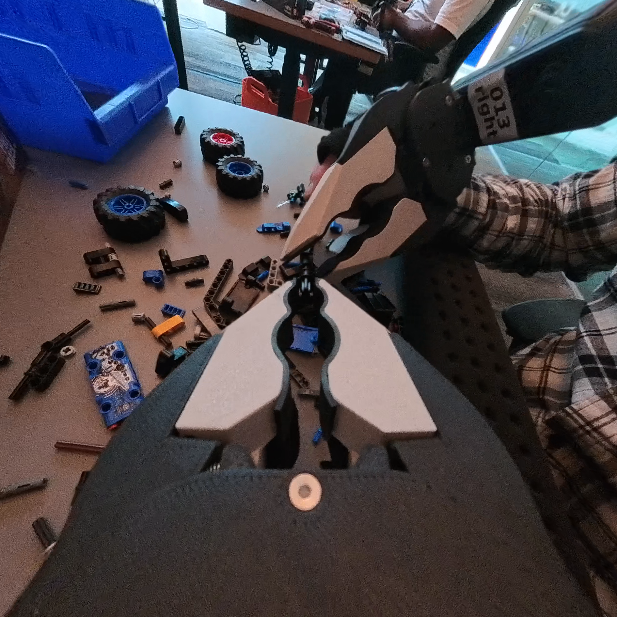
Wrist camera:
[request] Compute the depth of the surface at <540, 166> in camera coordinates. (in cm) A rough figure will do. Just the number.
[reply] 272
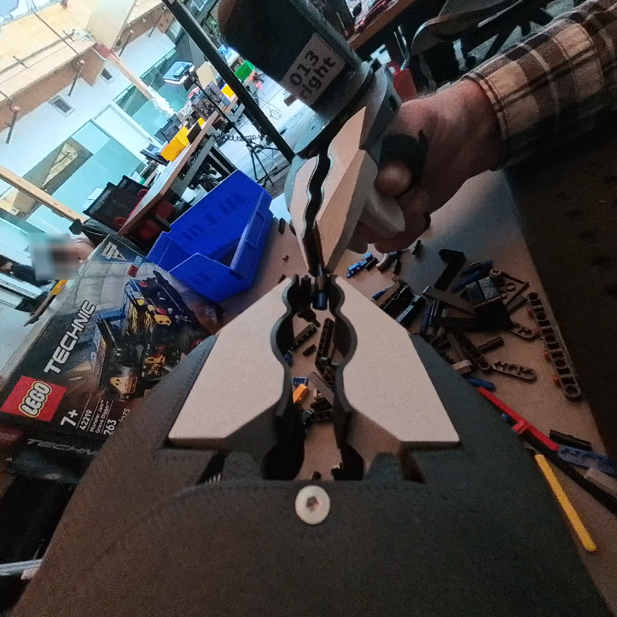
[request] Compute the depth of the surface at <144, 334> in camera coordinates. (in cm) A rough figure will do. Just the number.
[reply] 32
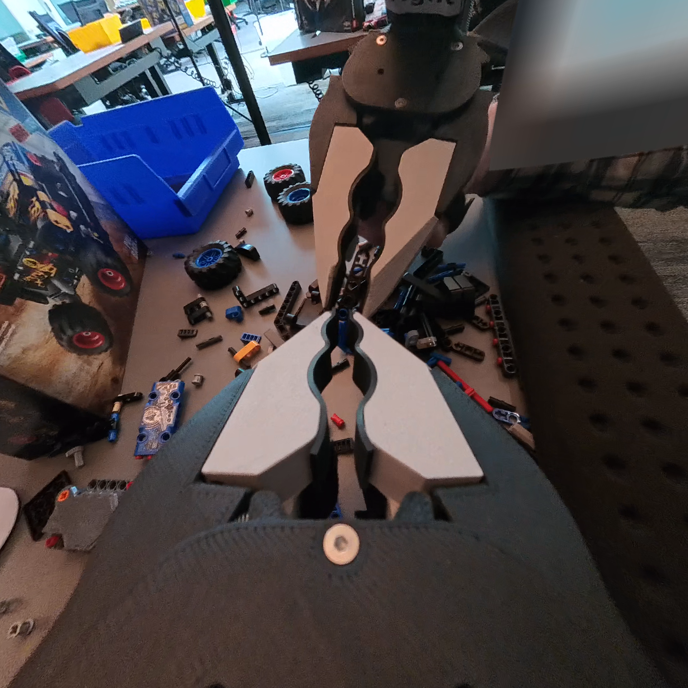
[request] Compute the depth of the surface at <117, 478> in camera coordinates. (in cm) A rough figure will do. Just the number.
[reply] 21
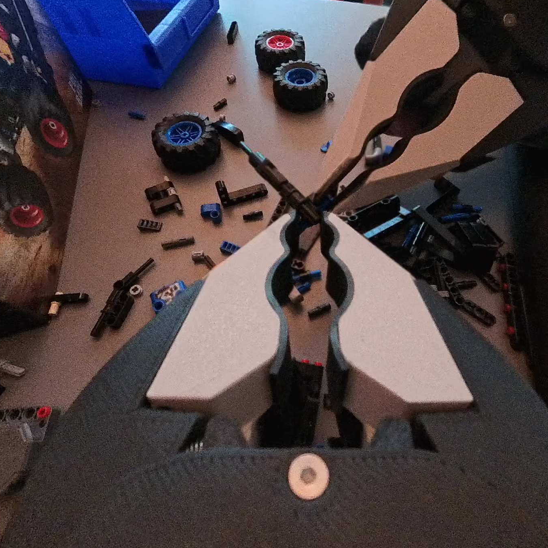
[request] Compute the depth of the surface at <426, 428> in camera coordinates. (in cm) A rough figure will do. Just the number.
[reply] 6
